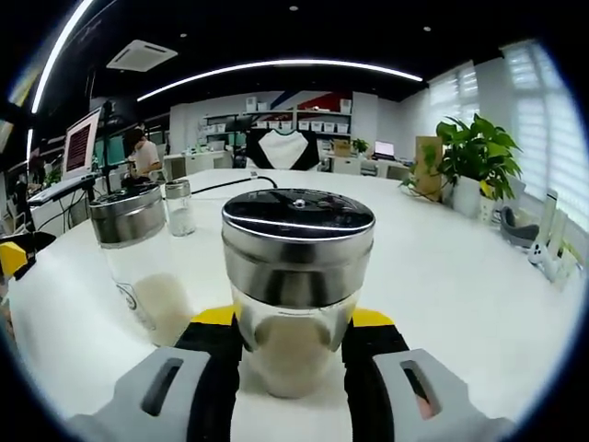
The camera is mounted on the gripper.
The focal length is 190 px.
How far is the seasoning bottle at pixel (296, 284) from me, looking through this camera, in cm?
5.3
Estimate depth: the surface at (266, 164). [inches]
46.0
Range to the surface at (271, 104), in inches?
172.4
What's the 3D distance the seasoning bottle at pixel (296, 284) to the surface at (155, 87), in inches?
201.6
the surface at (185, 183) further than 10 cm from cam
Yep.
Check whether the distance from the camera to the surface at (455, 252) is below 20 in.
Yep.
